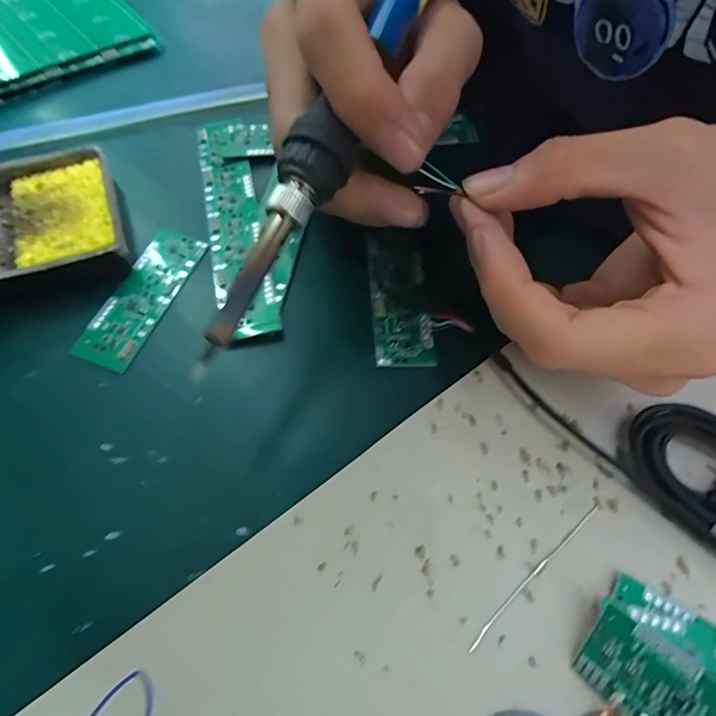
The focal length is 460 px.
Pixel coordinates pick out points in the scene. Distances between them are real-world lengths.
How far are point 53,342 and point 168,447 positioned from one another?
70 millimetres

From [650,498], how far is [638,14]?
0.220 meters

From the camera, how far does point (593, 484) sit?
172 mm

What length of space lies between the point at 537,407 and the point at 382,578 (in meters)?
0.091

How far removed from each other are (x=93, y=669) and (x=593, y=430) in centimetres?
19.0

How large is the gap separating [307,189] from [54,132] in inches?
7.48

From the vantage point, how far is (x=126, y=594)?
14.6 cm

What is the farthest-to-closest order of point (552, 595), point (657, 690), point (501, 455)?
1. point (501, 455)
2. point (552, 595)
3. point (657, 690)

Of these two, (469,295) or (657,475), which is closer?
(657,475)

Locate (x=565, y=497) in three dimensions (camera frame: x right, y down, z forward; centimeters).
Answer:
(7.7, 5.1, 16.9)

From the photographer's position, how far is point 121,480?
0.540 ft

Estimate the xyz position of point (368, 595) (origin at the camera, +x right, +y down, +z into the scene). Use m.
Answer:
(0.004, 0.078, 0.149)

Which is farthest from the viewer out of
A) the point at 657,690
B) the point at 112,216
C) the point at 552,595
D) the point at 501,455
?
the point at 112,216

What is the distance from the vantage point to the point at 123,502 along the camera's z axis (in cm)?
16.1

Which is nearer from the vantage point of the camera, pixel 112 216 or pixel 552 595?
pixel 552 595

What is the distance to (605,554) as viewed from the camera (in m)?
0.160

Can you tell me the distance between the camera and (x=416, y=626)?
14.6 cm

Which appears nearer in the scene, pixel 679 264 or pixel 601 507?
pixel 679 264

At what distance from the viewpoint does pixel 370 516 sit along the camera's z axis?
16.1 centimetres

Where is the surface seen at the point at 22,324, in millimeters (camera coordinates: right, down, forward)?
(-140, -14, 190)

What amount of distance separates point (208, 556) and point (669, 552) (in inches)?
6.35

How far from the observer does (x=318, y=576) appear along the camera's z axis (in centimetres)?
15.2

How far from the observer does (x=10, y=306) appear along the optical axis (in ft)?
0.617
